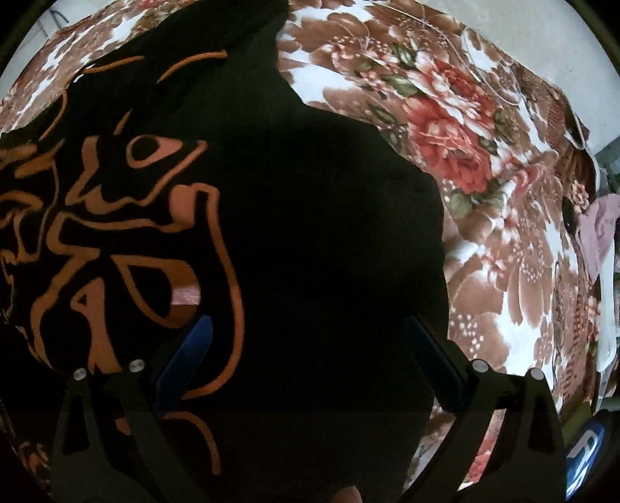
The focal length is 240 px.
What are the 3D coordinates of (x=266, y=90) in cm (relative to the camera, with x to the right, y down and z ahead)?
(-3.4, -12.8, 15.5)

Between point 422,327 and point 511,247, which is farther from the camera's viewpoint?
point 511,247

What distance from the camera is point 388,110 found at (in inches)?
8.74

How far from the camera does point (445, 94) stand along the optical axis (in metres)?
0.26

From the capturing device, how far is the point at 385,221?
14.4 cm

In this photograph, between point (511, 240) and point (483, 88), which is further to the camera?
point (483, 88)

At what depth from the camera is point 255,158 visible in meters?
0.15

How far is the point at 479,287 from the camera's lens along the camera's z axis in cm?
18.7

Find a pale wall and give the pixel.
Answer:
(503, 23)

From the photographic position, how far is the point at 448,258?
172 mm

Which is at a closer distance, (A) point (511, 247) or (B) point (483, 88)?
(A) point (511, 247)

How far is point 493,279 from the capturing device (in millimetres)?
194

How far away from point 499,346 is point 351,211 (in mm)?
218

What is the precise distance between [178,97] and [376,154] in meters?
0.17

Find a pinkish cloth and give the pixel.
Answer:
(598,231)

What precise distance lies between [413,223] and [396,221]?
0.01m

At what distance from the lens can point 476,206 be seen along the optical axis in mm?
210

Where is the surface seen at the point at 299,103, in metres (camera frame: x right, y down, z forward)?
(-0.008, -0.116, 0.159)

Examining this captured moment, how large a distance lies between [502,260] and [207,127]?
31.2 cm
